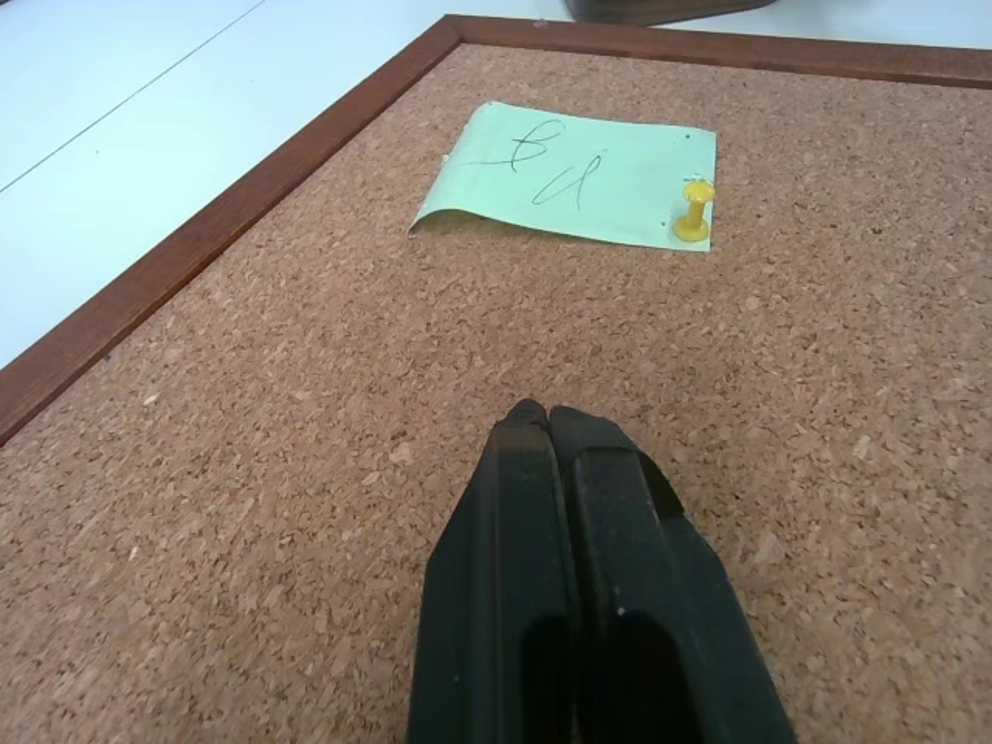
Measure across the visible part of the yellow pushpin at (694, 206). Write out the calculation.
Actual size ~ 1.3 cm
Edges: (690, 240), (698, 180)
Size in the image = sqrt((698 - 690)**2 + (240 - 180)**2) = 61 px
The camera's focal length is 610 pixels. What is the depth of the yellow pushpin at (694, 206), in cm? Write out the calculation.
Depth = focal length * actual size / size in the image = 610 * 1.3 / 61 = 13.0 cm
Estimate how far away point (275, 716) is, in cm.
8.3
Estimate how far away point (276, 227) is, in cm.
15.9
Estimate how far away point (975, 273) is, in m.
0.118
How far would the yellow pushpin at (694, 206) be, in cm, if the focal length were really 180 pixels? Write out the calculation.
Depth = focal length * actual size / size in the image = 180 * 1.3 / 61 = 3.8 cm
